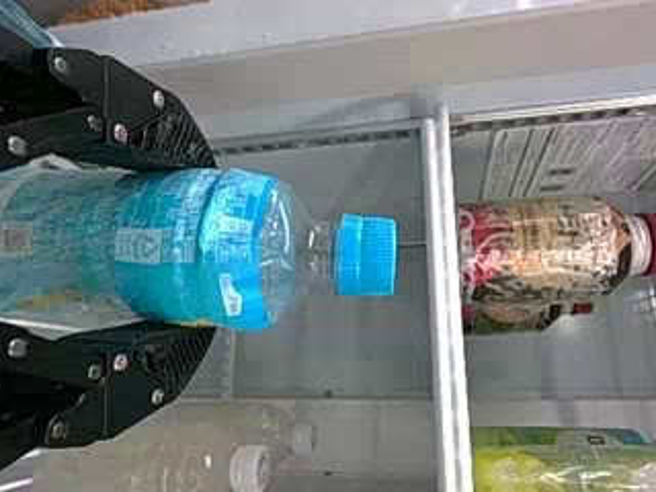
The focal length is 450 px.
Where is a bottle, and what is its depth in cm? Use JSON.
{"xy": [193, 247], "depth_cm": 14.5}
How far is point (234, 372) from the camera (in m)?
0.596
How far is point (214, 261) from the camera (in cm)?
14.6
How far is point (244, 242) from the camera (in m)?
0.151
